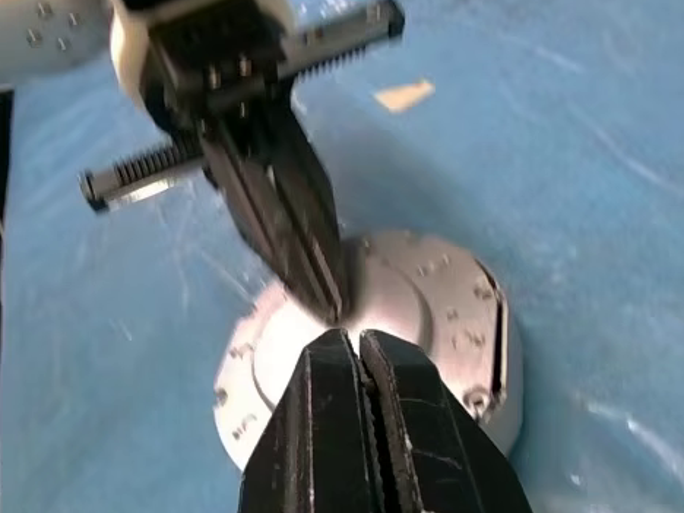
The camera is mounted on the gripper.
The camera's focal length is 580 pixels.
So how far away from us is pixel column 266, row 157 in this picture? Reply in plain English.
It's 7.0 in away.

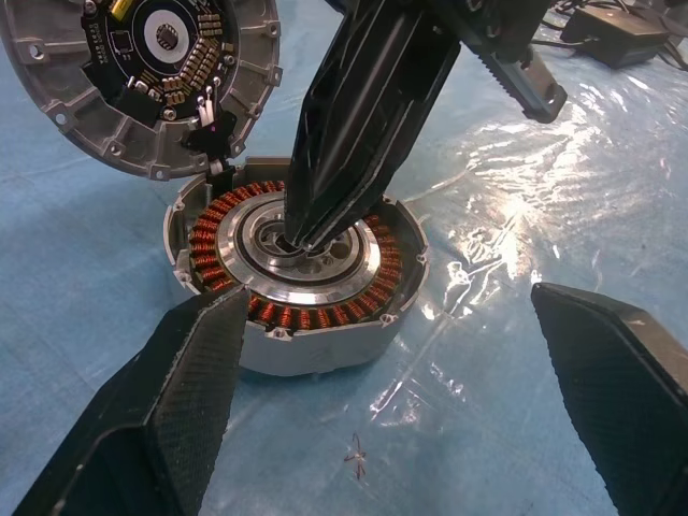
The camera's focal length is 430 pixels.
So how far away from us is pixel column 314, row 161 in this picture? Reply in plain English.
It's 4.5 in away.

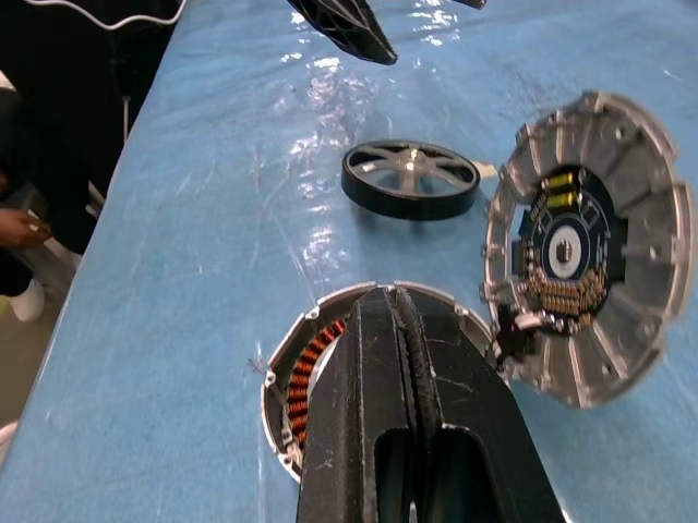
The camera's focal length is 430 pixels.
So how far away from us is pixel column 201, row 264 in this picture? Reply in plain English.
It's 10.4 in away.

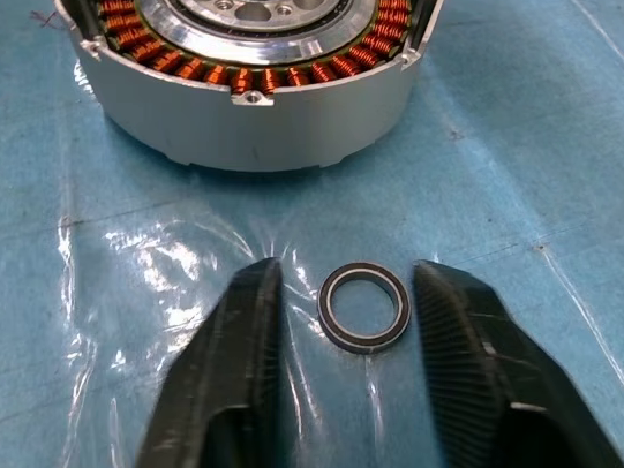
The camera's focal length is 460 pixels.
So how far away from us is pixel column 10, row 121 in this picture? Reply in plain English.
It's 4.6 in away.

